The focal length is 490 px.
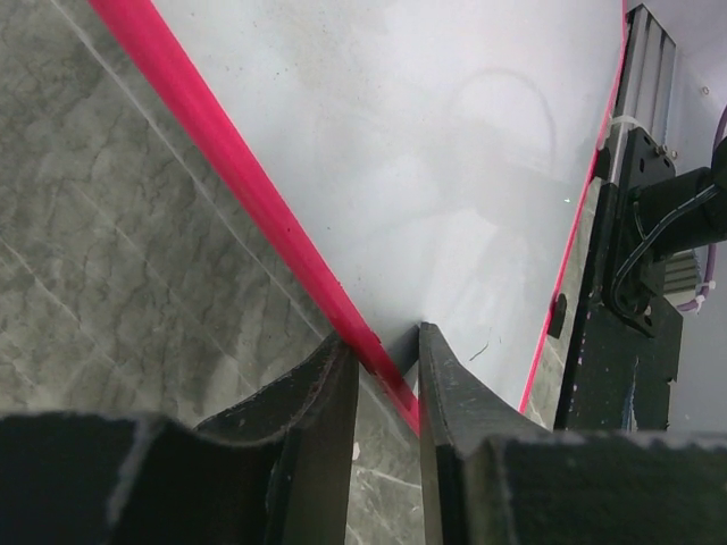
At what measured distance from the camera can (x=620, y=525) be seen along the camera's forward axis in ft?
0.094

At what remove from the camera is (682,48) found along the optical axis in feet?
1.822

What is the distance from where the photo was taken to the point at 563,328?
340mm

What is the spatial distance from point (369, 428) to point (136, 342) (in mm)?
115

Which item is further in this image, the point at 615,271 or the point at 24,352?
the point at 615,271

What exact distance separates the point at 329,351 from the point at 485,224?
4.29 inches

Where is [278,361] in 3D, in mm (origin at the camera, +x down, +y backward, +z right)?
(42, -234, -39)

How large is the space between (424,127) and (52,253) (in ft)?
0.493

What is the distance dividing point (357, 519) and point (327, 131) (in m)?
0.186

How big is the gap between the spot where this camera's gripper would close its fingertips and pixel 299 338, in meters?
0.101

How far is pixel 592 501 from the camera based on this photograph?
0.030m

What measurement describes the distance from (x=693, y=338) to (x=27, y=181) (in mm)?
498

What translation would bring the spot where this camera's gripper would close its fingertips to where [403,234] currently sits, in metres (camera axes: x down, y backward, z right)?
(-0.031, -0.007, 0.005)

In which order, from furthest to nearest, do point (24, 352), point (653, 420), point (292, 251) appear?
1. point (653, 420)
2. point (24, 352)
3. point (292, 251)

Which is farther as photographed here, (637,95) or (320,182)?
(637,95)

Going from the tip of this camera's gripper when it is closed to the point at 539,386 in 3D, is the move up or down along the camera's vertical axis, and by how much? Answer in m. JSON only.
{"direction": "down", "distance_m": 0.057}

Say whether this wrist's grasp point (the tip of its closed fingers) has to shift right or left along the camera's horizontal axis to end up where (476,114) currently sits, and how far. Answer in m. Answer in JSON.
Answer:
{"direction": "right", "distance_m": 0.037}

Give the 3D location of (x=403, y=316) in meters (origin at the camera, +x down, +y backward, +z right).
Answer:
(0.014, -0.153, 0.013)

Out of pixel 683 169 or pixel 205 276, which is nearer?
pixel 205 276

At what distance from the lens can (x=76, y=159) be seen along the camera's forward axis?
21.2cm

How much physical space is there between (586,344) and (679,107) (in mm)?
354

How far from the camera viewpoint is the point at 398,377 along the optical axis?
148 millimetres

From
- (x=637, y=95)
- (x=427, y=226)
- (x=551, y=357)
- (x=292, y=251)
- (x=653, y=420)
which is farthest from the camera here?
(x=637, y=95)

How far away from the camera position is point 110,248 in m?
0.210

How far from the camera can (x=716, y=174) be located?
0.326 m

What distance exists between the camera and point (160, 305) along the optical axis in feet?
0.705

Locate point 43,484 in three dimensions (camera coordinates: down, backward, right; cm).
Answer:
(1.4, -3.3, -2.1)
